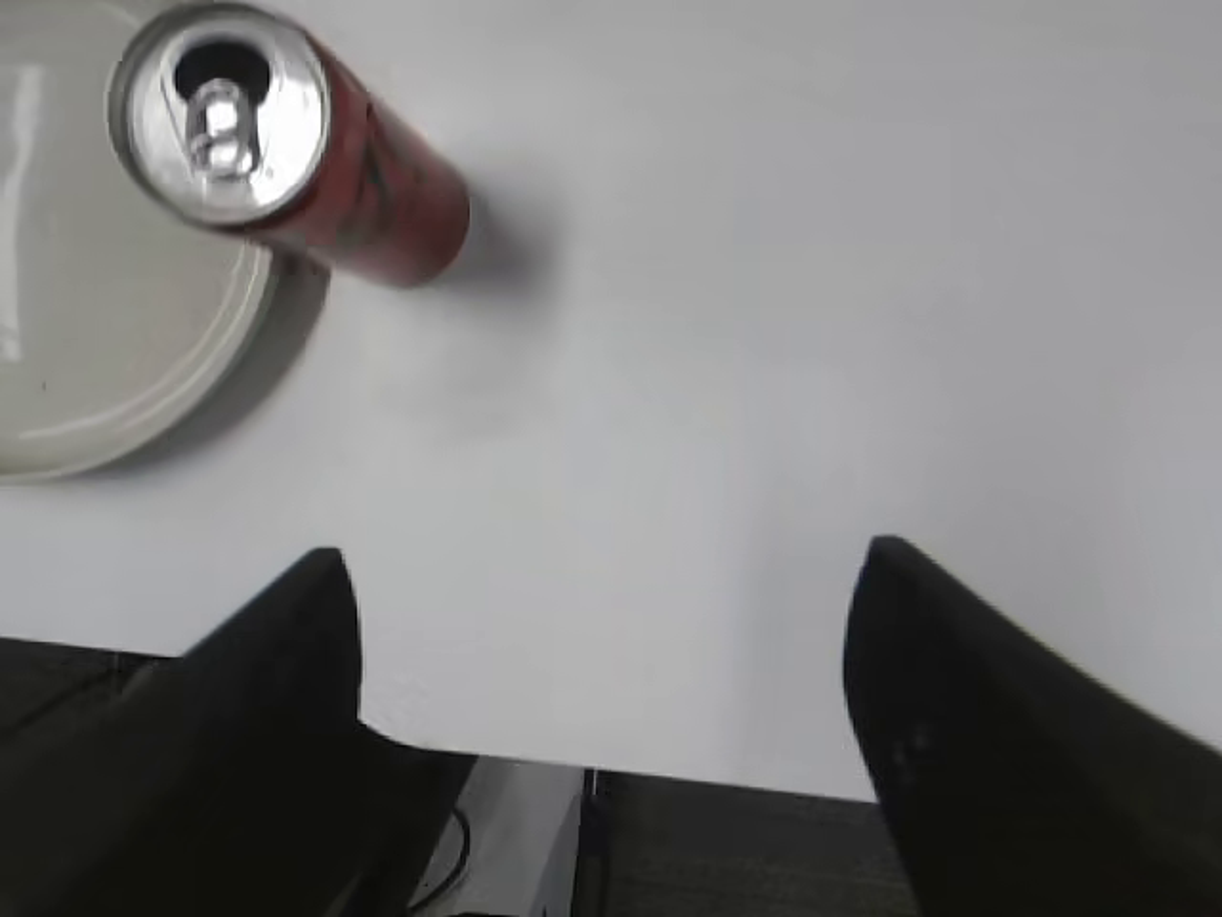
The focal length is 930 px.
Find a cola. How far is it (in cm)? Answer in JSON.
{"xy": [308, 161], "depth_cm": 22.2}
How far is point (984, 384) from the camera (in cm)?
34.9
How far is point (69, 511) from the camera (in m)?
0.38
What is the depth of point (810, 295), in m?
0.35
